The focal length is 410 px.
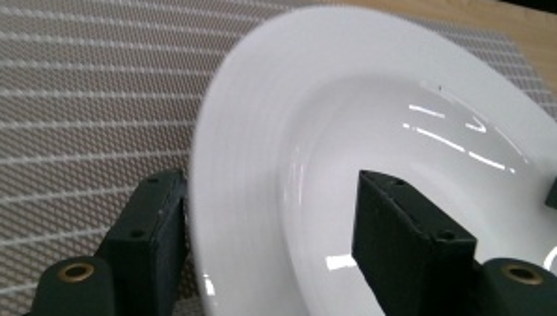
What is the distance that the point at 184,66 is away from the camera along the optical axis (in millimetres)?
171

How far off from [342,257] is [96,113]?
0.10 metres

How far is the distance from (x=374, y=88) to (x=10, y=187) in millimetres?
144

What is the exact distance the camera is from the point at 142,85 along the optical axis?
0.15 metres

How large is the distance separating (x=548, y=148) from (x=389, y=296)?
17.3cm

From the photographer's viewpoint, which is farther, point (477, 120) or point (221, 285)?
point (477, 120)

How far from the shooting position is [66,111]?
5.19 inches

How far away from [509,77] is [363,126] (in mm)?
203

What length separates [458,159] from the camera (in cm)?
20.1

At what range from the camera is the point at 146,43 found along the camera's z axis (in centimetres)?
16.7

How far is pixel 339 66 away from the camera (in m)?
0.17

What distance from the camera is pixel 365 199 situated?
9.6 centimetres

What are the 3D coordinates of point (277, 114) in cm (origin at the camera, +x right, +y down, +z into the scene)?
(-0.1, -1.3, 12.6)

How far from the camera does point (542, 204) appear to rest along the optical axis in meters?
0.20

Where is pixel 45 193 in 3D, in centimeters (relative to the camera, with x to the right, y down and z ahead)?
(-7.0, 1.1, 11.4)

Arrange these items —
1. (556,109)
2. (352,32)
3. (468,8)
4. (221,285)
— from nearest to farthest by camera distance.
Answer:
1. (221,285)
2. (352,32)
3. (556,109)
4. (468,8)

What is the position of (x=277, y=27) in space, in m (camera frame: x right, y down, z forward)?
(-0.001, -0.047, 0.149)

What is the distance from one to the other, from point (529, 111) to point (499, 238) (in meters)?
0.07

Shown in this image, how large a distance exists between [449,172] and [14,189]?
181 millimetres

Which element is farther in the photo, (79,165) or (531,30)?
(531,30)

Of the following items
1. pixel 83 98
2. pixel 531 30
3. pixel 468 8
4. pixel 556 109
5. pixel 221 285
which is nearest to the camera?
pixel 221 285

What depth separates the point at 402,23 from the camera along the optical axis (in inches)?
7.93

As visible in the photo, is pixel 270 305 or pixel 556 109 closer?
pixel 270 305
